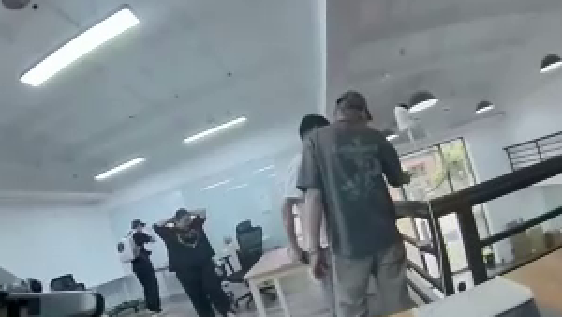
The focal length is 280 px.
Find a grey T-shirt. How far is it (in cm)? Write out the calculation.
Location: (347, 158)
Endpoints: (350, 122), (350, 257)
Size in pixels = 257 - 122 = 135 px
True size ~ 67.7 cm
Distance = focal length * true size / size in pixels = 280 * 67.7 / 135 = 140.4 cm
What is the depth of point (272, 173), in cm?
574.6
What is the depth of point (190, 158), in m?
5.891
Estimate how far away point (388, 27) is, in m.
4.105
